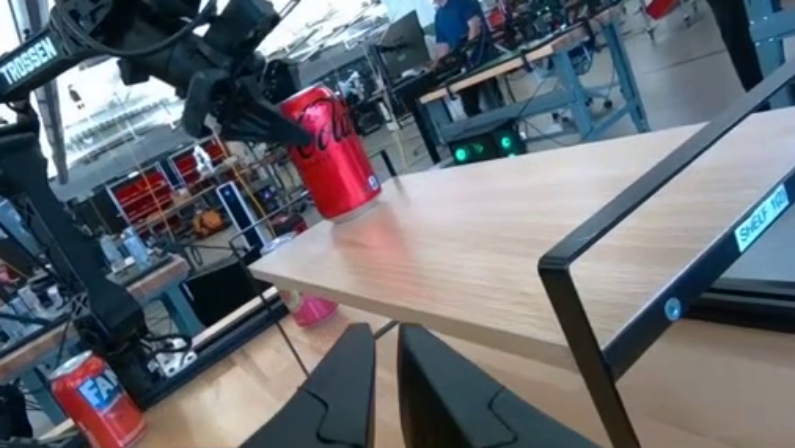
How far ahead of your fingertips is the red can at x=337, y=156, counting only the way the gripper faces (inches)? 15.0in.
Which way is the red can at x=337, y=156 from the fingertips, left or right, and how far (inches)? Left: 0.5in.
